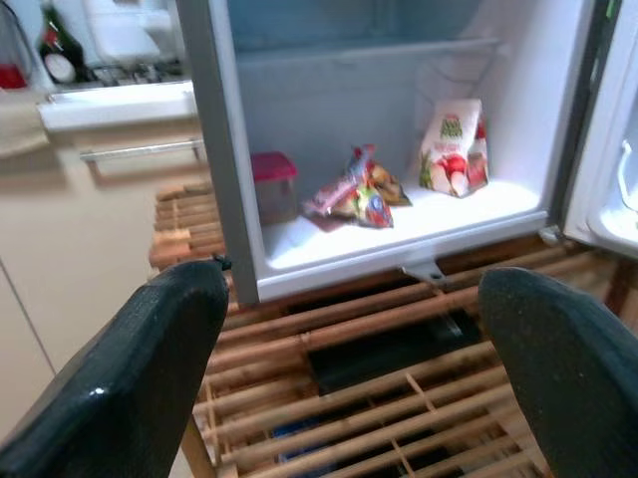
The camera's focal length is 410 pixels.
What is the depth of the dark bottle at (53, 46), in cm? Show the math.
True size ≈ 9.0 cm
Edges: (39, 53), (74, 37)
Apparent size = √((74 - 39)² + (53 - 37)²) = 38 px
Distance from the camera = focal length · true size / apparent size = 410 · 9.0 / 38 = 97.1 cm
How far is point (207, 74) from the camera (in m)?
0.327
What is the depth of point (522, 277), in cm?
8.8
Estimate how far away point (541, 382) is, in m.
0.078
